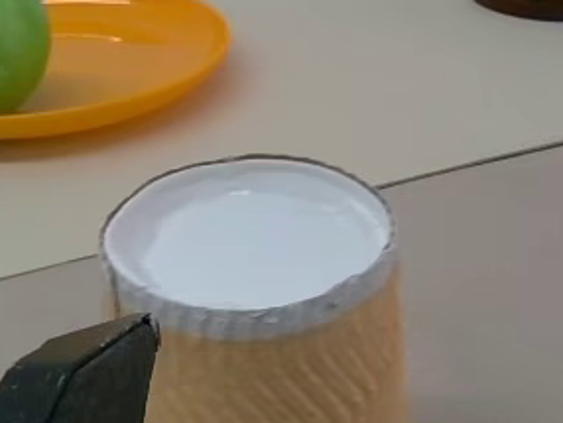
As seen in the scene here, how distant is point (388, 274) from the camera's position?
14.9 centimetres

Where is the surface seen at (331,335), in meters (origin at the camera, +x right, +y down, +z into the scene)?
(0.009, 0.023, 0.140)

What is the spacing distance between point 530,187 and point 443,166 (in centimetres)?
4.0

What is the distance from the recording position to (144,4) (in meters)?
0.494

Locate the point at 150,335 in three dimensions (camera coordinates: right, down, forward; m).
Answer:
(-0.017, 0.016, 0.103)

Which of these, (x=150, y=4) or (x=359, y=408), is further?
(x=150, y=4)

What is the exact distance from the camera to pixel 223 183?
6.46 inches

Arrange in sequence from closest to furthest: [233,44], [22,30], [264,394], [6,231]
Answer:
[264,394] < [6,231] < [22,30] < [233,44]

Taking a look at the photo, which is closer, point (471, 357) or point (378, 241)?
point (378, 241)

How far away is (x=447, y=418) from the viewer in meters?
0.214

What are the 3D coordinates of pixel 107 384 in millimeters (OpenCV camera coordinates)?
(-19, 19, 85)

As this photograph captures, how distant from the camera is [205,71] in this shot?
399 millimetres

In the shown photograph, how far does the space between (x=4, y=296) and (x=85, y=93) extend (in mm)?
162

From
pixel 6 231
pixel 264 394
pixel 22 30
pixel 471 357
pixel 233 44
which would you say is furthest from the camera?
pixel 233 44

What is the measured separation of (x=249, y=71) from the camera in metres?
0.449

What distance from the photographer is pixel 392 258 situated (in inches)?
5.91

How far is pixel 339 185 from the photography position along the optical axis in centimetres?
16.2

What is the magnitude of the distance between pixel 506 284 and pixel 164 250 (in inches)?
6.27

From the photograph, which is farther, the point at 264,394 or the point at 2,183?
the point at 2,183

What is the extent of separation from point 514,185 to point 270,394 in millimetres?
218

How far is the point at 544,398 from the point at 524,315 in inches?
1.54

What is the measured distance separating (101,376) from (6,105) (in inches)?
12.11

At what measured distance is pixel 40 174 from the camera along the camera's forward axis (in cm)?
34.5
